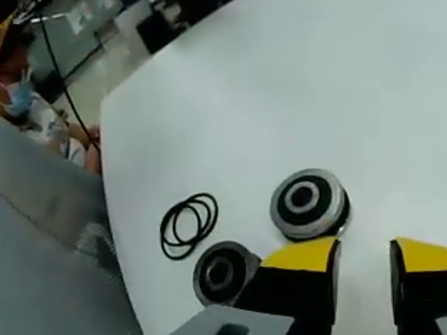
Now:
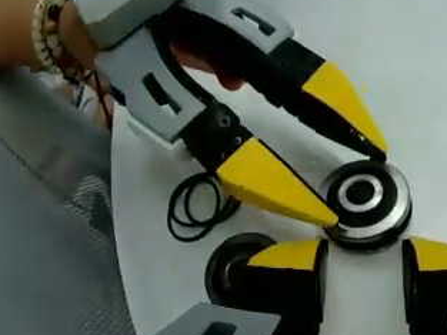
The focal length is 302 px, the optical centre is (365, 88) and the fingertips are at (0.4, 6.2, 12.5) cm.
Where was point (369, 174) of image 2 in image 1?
[308, 180]
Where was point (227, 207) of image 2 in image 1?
[207, 225]
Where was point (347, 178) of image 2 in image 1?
[292, 186]
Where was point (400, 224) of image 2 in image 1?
[337, 219]
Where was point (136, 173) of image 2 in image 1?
[127, 207]
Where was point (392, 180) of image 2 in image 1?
[326, 183]
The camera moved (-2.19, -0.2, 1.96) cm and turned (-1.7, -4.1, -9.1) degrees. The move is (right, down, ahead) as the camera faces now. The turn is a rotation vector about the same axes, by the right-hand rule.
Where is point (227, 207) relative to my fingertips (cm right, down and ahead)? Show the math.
Match in image 1: (207, 225)
Lens distortion: too large to triangulate
Estimated depth: about 15.0 cm
Right of the camera: about -7.8 cm
Down from the camera: about 6.8 cm
Offset = (right, down, depth) - fingertips = (-7.8, 6.8, 15.0) - (0.4, 6.2, 12.5) = (-8.2, 0.6, 2.5) cm
Would closing now pinch that exact spot? no
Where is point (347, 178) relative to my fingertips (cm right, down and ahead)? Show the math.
Match in image 1: (292, 186)
Lens distortion: too large to triangulate
Estimated depth: about 13.4 cm
Right of the camera = (x - centre x) * depth / focal length = (347 - 365) * 13.4 / 302 = -0.8 cm
Down from the camera = (y - centre y) * depth / focal length = (178 - 88) * 13.4 / 302 = 4.0 cm
Offset = (right, down, depth) - fingertips = (-0.8, 4.0, 13.4) - (0.4, 6.2, 12.5) = (-1.2, -2.2, 0.9) cm
Would closing now pinch that exact spot? no
